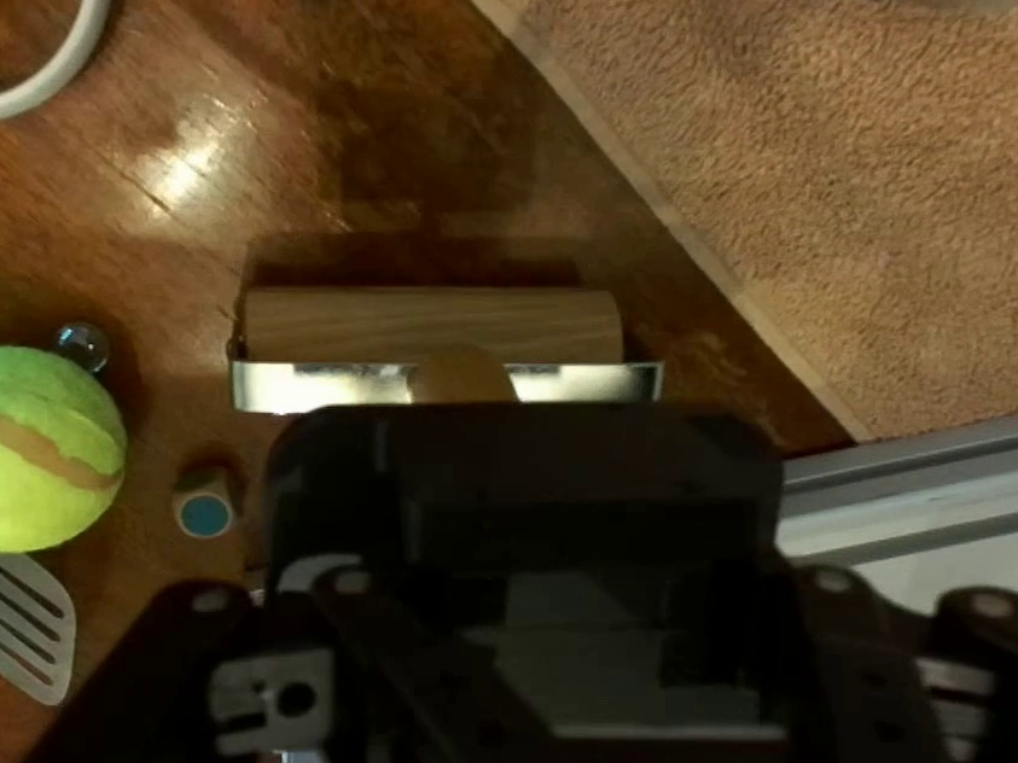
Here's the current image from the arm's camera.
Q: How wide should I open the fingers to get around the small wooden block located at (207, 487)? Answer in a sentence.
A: That'd be about 2.1 centimetres.
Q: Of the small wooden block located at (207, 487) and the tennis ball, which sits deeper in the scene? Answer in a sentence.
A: The small wooden block, it's more distant.
